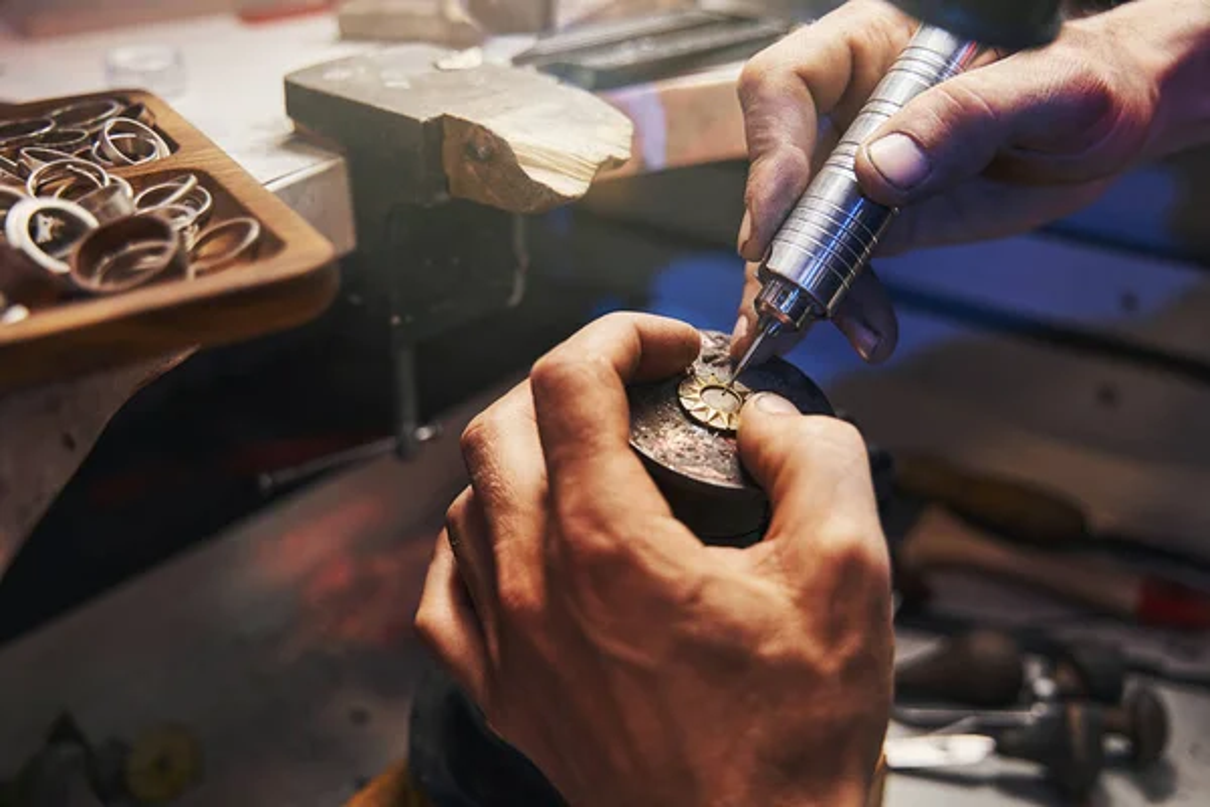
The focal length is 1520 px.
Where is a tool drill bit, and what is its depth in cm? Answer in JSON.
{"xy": [841, 206], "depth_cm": 38.0}
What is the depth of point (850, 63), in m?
0.463
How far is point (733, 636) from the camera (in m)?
0.315
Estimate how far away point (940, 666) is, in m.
0.560
